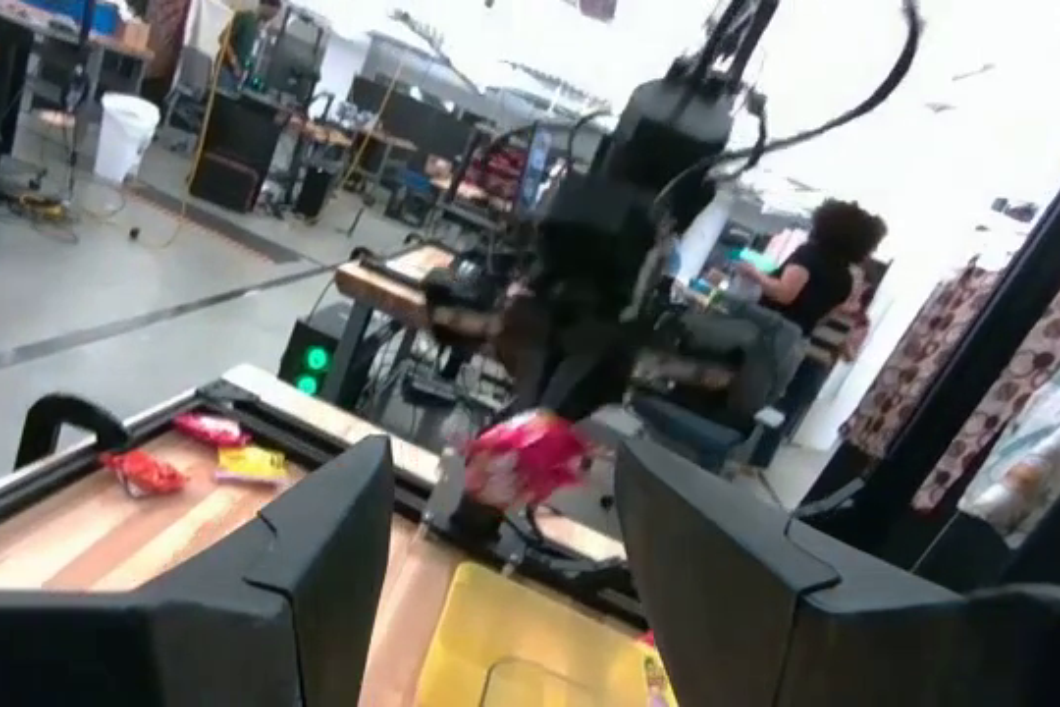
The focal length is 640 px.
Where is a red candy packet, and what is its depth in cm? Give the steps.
Position in the image: (216, 431)
Edge pixels: (176, 417), (247, 441)
Size in pixels = sqrt((247 - 176)^2 + (441 - 417)^2) = 75 px
Physical size ≈ 8.6 cm
Depth = focal length * physical size / size in pixels = 640 * 8.6 / 75 = 73.4 cm
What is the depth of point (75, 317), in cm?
287.8
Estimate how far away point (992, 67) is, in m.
3.487
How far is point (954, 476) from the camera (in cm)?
282.5
